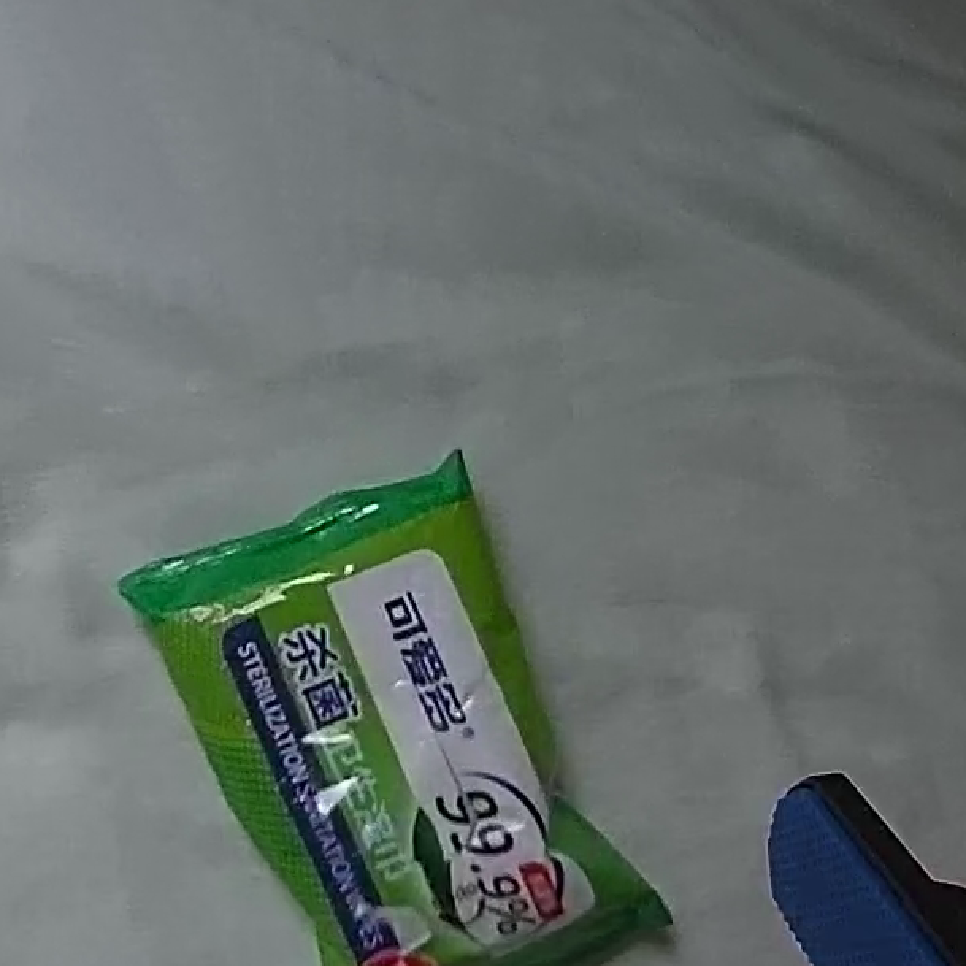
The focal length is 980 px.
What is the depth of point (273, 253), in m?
0.25
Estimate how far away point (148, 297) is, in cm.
24.2
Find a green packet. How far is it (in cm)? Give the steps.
Pixel: (346, 657)
Edges: (242, 823), (537, 694)
Span in pixels = √((537 - 242)² + (823 - 694)²) = 322 px
Real span ≈ 6.9 cm
Distance from the camera = focal length · real span / span in pixels = 980 · 6.9 / 322 = 21.0 cm
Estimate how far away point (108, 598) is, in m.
0.22
